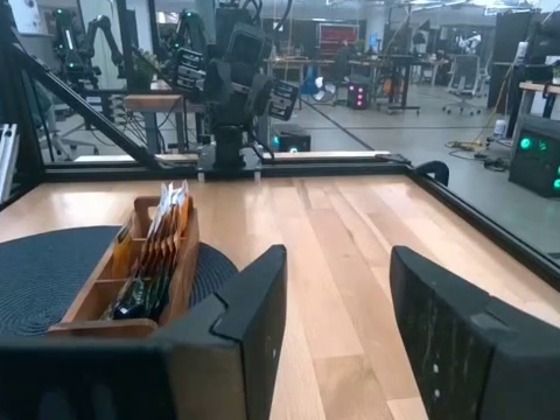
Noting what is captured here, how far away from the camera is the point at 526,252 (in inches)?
17.47

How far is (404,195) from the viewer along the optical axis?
67.3cm

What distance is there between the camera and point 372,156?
33.22 inches

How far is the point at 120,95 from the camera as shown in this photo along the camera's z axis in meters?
1.938

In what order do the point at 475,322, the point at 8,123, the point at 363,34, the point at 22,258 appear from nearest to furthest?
1. the point at 475,322
2. the point at 22,258
3. the point at 8,123
4. the point at 363,34

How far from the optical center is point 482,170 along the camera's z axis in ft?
11.562

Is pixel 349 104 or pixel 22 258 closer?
pixel 22 258

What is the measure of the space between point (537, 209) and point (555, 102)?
156.2cm

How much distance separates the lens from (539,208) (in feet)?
8.850

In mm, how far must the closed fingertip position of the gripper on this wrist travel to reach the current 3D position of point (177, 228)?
312

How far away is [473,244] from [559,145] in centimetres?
316.7

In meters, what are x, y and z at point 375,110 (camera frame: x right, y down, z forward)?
(1.306, -1.365, 5.106)

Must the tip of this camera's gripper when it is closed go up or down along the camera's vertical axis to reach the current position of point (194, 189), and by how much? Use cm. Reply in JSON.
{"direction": "up", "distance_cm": 5.6}

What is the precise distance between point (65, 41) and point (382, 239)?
2.340 metres

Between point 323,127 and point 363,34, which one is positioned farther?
point 363,34

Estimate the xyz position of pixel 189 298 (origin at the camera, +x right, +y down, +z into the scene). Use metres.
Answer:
(-0.092, 0.091, 0.394)

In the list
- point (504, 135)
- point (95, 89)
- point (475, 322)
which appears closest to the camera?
point (475, 322)

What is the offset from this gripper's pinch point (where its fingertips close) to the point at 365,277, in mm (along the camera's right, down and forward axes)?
(82, 59, 323)

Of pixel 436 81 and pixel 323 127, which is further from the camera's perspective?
pixel 436 81

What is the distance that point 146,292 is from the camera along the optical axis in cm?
31.1

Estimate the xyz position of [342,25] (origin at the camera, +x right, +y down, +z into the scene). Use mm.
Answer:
(779, -2295, 4638)

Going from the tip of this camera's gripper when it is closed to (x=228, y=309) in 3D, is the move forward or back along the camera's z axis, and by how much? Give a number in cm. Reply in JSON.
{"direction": "back", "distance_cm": 3.9}

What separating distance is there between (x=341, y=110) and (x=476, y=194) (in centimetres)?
249.2

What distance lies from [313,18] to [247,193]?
15.158ft

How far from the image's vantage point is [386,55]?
4.689 m

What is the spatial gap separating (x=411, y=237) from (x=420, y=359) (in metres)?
0.464

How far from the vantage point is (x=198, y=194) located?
2.221 ft
